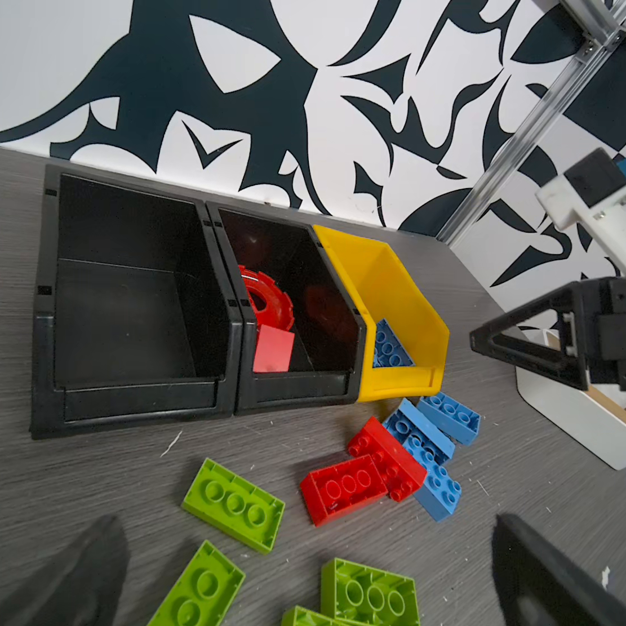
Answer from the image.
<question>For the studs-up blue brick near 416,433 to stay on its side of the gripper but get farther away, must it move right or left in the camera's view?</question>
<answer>right</answer>
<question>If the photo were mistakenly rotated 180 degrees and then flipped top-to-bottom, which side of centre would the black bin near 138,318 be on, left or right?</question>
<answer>right</answer>
